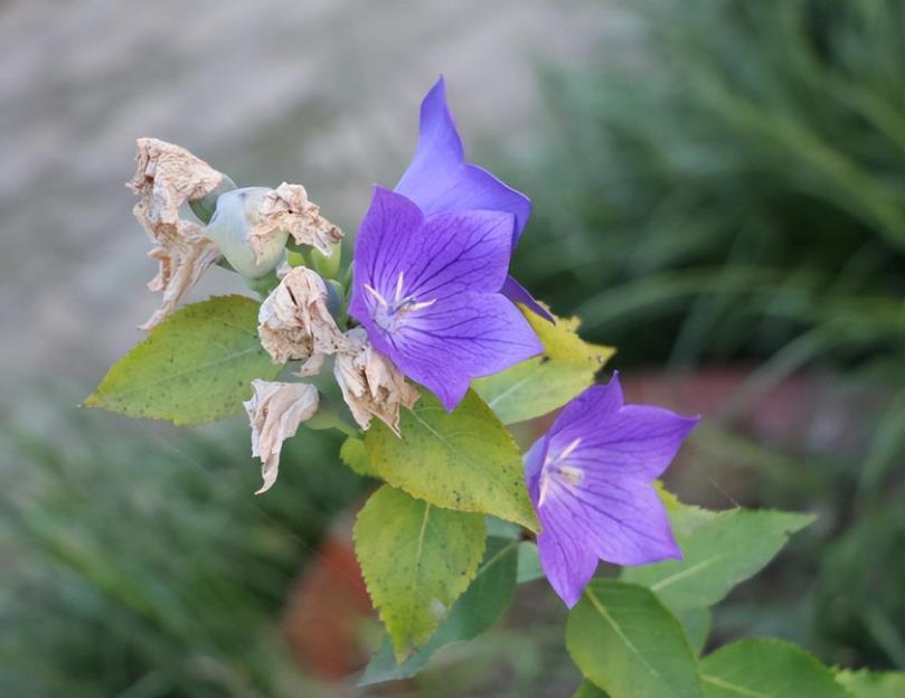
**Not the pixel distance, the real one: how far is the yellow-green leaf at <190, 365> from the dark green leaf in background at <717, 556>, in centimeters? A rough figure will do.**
approximately 15cm

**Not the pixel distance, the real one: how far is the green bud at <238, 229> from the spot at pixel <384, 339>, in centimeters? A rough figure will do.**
approximately 4cm

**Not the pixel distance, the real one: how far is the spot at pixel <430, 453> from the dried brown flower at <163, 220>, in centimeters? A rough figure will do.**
approximately 8cm

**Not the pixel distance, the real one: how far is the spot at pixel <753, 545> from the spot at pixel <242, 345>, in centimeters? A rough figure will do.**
approximately 15cm

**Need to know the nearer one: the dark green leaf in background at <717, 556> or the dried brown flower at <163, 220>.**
the dried brown flower

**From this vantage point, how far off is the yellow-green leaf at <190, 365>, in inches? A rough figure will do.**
approximately 17in

